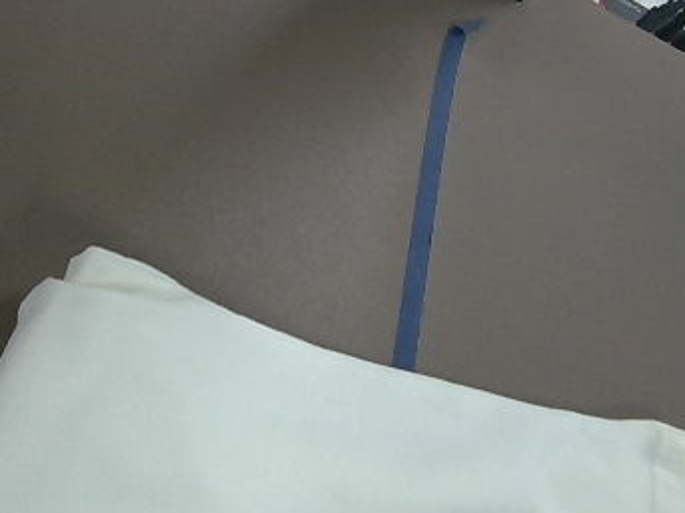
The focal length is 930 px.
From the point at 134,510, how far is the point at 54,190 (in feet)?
0.344

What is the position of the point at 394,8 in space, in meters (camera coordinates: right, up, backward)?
(0.023, 0.108, -0.400)

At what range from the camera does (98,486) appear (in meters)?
0.287

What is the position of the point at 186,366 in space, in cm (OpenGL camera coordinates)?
(-5.2, -3.7, -31.2)

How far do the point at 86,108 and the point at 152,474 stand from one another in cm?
12.4

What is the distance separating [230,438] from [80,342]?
0.197ft

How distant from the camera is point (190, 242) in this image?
32.4 cm

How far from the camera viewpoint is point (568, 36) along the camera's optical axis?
45.5cm

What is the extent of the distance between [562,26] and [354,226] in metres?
0.171

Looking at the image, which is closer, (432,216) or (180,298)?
(180,298)

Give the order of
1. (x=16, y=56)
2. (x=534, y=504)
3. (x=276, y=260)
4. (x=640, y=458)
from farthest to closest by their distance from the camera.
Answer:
(x=640, y=458) → (x=534, y=504) → (x=276, y=260) → (x=16, y=56)

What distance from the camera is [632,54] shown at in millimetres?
477

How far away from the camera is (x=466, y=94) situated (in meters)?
0.411

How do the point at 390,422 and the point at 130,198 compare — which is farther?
the point at 390,422

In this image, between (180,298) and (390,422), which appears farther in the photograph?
(390,422)

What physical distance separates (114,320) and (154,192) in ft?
0.157

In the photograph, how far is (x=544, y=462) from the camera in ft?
1.253

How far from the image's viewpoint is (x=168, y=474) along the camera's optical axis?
0.300m

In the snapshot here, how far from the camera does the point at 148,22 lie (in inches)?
13.22

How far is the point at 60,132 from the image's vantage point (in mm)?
308

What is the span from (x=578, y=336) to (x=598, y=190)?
0.074m

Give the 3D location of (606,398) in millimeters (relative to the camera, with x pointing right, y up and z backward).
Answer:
(112, -60, -408)

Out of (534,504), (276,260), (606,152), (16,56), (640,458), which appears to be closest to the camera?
(16,56)
